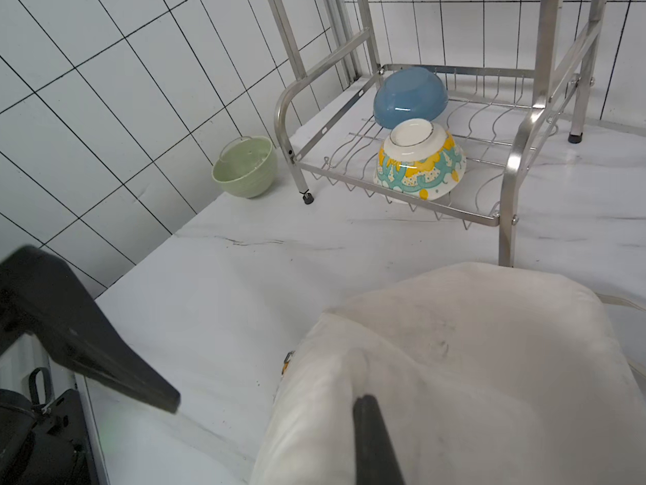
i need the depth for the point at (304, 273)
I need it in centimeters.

47.5 cm, roughly.

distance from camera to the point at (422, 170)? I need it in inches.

Roughly 15.0 in from the viewpoint.

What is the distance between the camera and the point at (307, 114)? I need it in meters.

I'd estimate 0.772 m.

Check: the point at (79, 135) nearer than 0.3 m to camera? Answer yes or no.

No.

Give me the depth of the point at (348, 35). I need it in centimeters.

Looks like 73.6 cm.

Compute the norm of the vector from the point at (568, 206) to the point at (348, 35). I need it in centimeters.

roughly 57.5 cm

